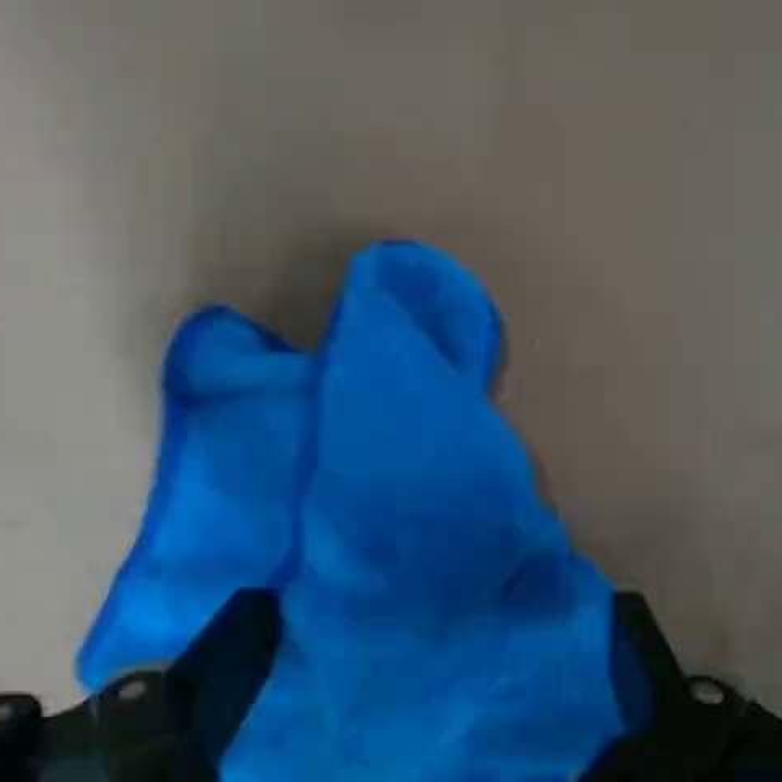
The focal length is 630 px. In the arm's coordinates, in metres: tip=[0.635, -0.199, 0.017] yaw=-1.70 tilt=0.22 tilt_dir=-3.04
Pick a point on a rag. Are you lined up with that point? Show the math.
Rag: pixel (395, 538)
Spot straight below the gripper: (443, 604)
Gap right in the image ≈ -0.010 m
Gap up in the image ≈ 0.023 m
Image right, in the arm's axes = (cos(yaw), sin(yaw)) = (cos(-1.70), sin(-1.70)) = (-0.129, -0.992)
Image up, in the arm's axes = (-sin(yaw), cos(yaw)) = (0.992, -0.129)
Move = gap right × image right + gap up × image up = -0.010 × (-0.129, -0.992) + 0.023 × (0.992, -0.129) = (0.024, 0.007) m
New position = tip + move = (0.635, -0.199) + (0.024, 0.007) = (0.659, -0.192) m
Length of the move = √(0.024² + 0.007²) = 0.025 m
Lined up (within 0.02 m)? 0.025 ≥ 0.02, so no
